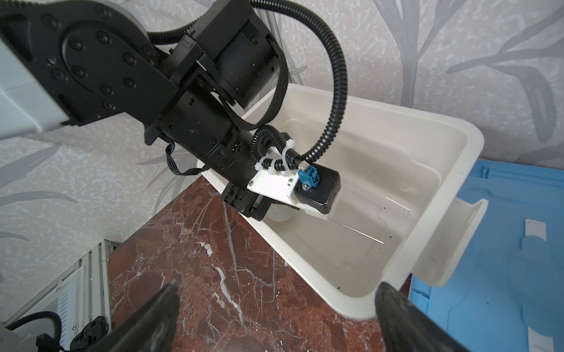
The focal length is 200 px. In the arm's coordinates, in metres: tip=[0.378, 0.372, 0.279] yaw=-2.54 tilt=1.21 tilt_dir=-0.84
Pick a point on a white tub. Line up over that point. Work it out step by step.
White tub: pixel (402, 154)
Going straight down, the gripper lands at: (333, 338)
Error right in the image: about 0.151 m
Error up in the image: about 0.191 m
Image right, in the arm's axes = (cos(yaw), sin(yaw)) = (cos(-2.54), sin(-2.54)) = (-0.824, -0.566)
Image up, in the arm's axes = (-sin(yaw), cos(yaw)) = (0.566, -0.824)
Move = error right * image right + error up * image up = 0.151 * (-0.824, -0.566) + 0.191 * (0.566, -0.824) = (-0.016, -0.243) m
New position = tip + move = (0.378, 0.372) + (-0.016, -0.243) = (0.362, 0.129) m
Distance to move = sqrt((-0.016)^2 + (-0.243)^2) = 0.244 m
Lined up already (within 0.02 m)? 0.244 >= 0.02, so no
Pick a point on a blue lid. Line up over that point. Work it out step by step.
Blue lid: pixel (502, 294)
Going straight down, the gripper lands at: (333, 338)
Error right in the image: about 0.219 m
Error up in the image: about 0.035 m
Image right, in the arm's axes = (cos(yaw), sin(yaw)) = (cos(-2.54), sin(-2.54)) = (-0.824, -0.566)
Image up, in the arm's axes = (-sin(yaw), cos(yaw)) = (0.566, -0.824)
Move = error right * image right + error up * image up = 0.219 * (-0.824, -0.566) + 0.035 * (0.566, -0.824) = (-0.161, -0.153) m
New position = tip + move = (0.378, 0.372) + (-0.161, -0.153) = (0.217, 0.219) m
Distance to move = sqrt((-0.161)^2 + (-0.153)^2) = 0.222 m
Lined up already (within 0.02 m)? 0.222 >= 0.02, so no
